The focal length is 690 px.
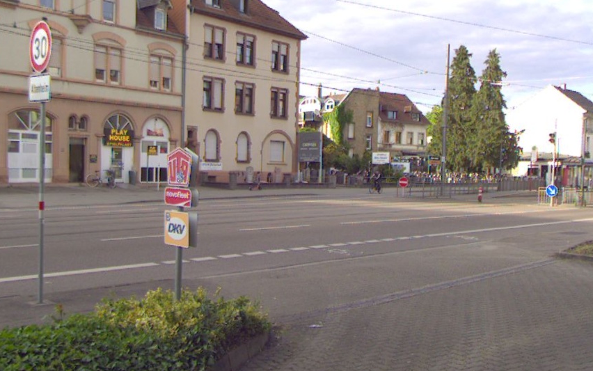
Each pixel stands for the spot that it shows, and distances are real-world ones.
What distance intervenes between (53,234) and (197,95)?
31.5 metres

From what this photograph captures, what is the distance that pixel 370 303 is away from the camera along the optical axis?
8.88m

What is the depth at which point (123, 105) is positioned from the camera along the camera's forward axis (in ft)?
134

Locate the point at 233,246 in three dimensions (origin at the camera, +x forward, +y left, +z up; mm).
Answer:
(14390, 1338, -1247)

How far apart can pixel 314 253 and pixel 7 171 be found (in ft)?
87.5

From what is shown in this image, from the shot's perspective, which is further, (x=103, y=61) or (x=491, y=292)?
(x=103, y=61)

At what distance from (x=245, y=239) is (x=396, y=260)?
4010 millimetres

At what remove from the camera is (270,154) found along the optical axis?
52.2 metres

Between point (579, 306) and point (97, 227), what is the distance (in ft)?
38.3

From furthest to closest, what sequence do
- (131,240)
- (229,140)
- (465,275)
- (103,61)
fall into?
(229,140), (103,61), (131,240), (465,275)

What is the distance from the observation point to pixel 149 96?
4240 centimetres

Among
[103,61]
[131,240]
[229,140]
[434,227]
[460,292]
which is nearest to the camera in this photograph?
[460,292]

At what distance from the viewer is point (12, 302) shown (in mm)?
7986

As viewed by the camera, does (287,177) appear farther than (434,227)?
Yes

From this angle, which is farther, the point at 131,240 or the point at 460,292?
the point at 131,240

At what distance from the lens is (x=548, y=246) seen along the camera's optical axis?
49.0ft

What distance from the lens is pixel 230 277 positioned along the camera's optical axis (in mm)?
10712

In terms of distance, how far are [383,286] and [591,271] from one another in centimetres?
392

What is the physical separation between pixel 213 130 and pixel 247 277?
3718 centimetres

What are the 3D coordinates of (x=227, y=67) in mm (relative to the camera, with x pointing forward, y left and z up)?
(47793, 4868, 7864)

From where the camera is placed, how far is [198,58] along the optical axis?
45569mm

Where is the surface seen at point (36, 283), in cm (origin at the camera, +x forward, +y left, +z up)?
(835, 323, -117)

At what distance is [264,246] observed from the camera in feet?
48.4
